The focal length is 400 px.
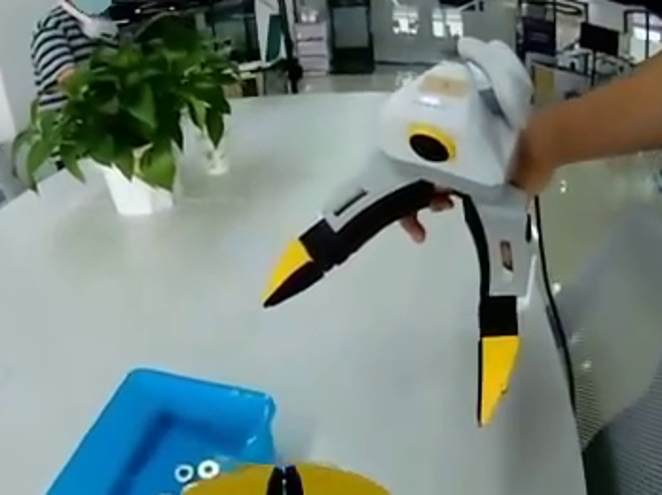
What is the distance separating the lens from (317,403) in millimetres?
313

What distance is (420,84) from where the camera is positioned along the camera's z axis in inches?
7.77

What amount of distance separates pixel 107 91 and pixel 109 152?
0.101 metres

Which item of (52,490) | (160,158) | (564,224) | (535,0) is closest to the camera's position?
(52,490)

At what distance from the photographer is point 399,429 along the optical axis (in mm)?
287

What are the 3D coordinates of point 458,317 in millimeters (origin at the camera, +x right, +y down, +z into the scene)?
(133, 70, 399)

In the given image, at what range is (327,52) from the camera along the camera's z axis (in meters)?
6.007

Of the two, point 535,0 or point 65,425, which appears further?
point 535,0

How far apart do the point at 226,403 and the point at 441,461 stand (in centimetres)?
16.5

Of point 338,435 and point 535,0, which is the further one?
point 535,0

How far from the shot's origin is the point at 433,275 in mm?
464

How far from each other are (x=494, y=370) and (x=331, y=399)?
0.151 metres

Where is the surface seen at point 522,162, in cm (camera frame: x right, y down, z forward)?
(12.6, -5.7, 23.8)

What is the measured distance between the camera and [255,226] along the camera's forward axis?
59.2 centimetres

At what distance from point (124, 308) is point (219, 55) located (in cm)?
43.2

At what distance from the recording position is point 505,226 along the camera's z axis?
223 millimetres

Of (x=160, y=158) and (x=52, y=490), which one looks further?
(x=160, y=158)

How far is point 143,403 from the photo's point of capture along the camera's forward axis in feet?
0.906

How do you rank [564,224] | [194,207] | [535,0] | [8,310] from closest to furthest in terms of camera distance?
[8,310]
[194,207]
[564,224]
[535,0]

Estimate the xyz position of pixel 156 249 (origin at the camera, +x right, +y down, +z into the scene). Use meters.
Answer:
(-0.254, 0.000, 0.547)

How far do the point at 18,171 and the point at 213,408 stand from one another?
0.535 m

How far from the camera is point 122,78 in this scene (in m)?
0.513

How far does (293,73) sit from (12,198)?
1.855 m
